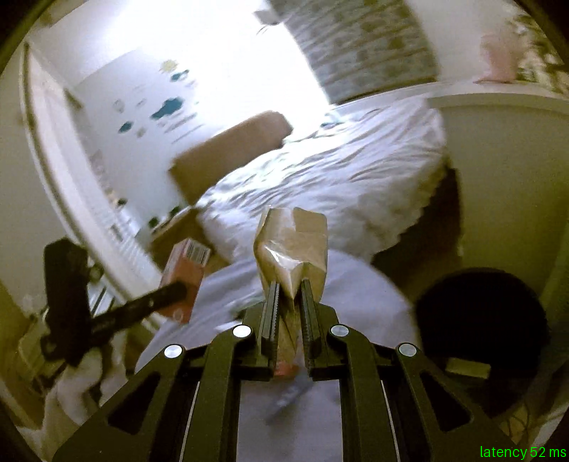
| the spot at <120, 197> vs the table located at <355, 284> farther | The spot at <120, 197>. |
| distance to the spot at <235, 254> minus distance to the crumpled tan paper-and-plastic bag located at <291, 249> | 70 cm. |
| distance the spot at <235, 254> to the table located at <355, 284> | 59 cm. |
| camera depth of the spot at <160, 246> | 189 cm. |
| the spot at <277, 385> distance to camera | 25 cm. |
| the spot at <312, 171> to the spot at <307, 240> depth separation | 119 cm. |
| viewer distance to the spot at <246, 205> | 145 cm. |
